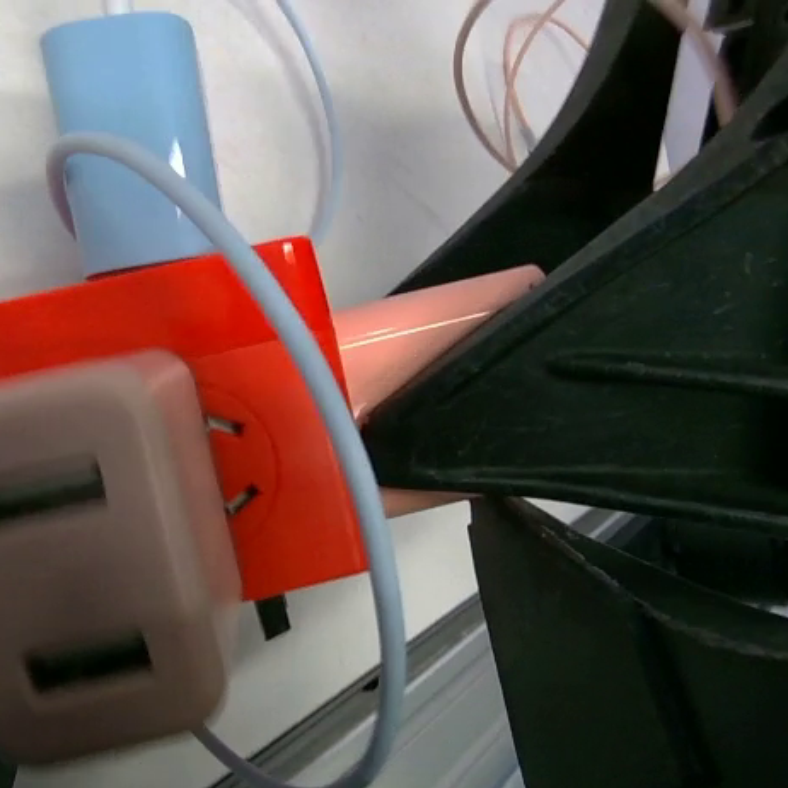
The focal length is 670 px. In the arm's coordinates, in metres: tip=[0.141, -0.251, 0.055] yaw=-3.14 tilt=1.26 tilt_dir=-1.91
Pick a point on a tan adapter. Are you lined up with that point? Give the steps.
Tan adapter: at (69, 495)
Where the gripper would land, going straight down: (276, 492)
Error right in the picture: about -0.072 m
Error up in the picture: about -0.010 m
Picture right, in the arm's axes = (cos(yaw), sin(yaw)) = (cos(-3.14), sin(-3.14)) = (-1.000, -0.002)
Picture up, in the arm's axes = (-sin(yaw), cos(yaw)) = (0.002, -1.000)
Move = error right * picture right + error up * picture up = -0.072 * (-1.000, -0.002) + (-0.010) * (0.002, -1.000) = (0.072, 0.010) m
New position = tip + move = (0.141, -0.251) + (0.072, 0.010) = (0.213, -0.241) m
Distance to move = sqrt(0.072^2 + 0.010^2) = 0.073 m
Lined up (within 0.02 m)? 0.073 >= 0.02, so no
